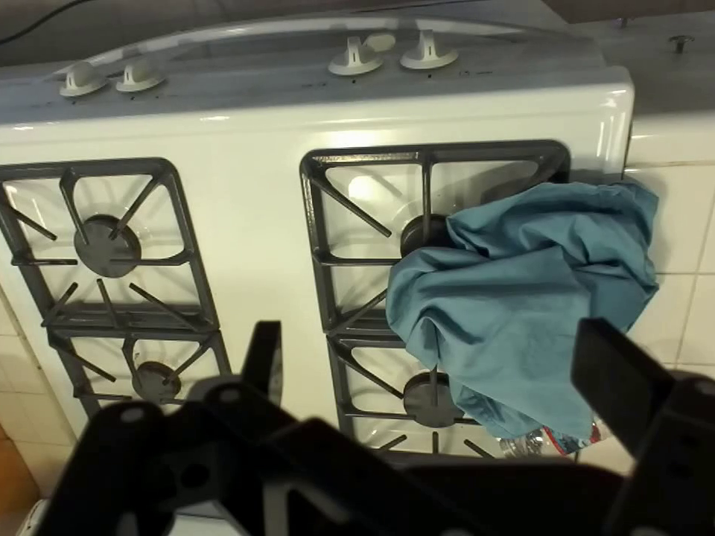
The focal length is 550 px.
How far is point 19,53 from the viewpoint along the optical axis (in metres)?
1.04

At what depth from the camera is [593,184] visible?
1.722 ft

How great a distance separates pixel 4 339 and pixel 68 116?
14.67 inches

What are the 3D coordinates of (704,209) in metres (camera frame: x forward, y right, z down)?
(0.525, 0.320, -0.054)

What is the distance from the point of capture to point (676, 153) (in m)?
0.51

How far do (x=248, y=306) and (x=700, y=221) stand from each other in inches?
19.23

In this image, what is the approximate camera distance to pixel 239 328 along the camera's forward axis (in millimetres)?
696

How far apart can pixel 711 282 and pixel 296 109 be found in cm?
44.3

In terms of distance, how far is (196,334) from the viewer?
705mm

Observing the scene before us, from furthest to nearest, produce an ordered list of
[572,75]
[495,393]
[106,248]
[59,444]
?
1. [59,444]
2. [106,248]
3. [495,393]
4. [572,75]

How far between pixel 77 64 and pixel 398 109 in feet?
1.29

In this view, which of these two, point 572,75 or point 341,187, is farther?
point 341,187

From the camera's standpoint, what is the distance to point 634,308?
54.3 centimetres

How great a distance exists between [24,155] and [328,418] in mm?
497

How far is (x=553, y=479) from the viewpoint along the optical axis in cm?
9.4

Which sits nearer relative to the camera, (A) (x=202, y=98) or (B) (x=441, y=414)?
(A) (x=202, y=98)

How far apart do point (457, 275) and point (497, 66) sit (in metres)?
0.21

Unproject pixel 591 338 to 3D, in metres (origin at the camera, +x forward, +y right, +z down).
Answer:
(0.153, 0.064, 0.019)

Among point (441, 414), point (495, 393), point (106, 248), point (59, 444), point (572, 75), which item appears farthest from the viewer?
point (59, 444)

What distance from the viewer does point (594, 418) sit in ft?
1.88

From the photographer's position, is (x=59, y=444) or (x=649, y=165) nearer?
(x=649, y=165)

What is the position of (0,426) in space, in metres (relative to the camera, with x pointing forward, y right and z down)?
(0.845, -0.572, 0.254)

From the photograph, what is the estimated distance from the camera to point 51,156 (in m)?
0.60
